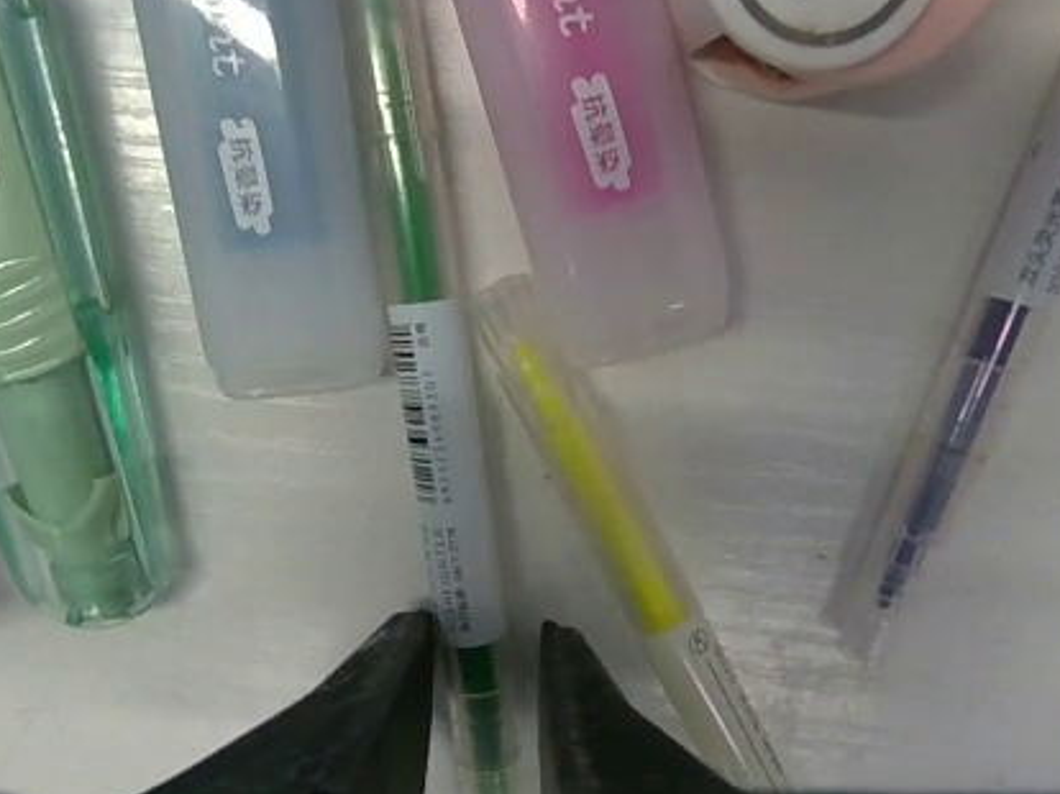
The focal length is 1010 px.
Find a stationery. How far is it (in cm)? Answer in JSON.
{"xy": [585, 111], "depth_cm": 11.6}
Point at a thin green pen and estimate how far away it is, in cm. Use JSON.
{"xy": [444, 469], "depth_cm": 13.7}
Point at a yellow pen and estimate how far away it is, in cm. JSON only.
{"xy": [610, 521], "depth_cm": 14.4}
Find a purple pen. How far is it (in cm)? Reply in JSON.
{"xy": [1033, 290], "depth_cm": 13.2}
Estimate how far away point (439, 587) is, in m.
0.144
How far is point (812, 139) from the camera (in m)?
0.130
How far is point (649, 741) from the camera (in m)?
0.096
